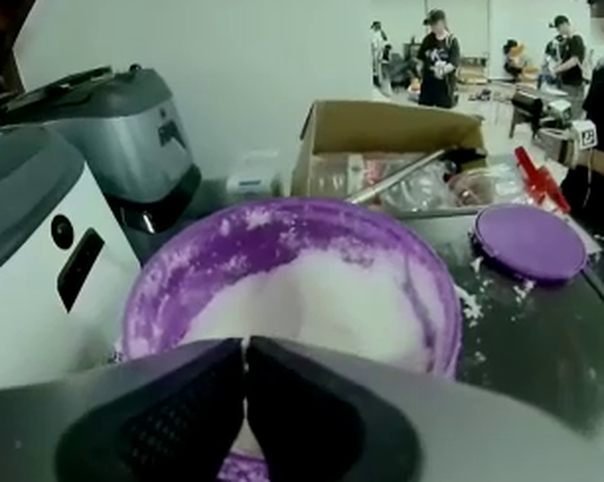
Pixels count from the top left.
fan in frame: No.
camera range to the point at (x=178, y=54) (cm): 99.6
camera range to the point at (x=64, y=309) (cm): 33.7
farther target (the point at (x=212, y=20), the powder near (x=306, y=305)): point at (x=212, y=20)
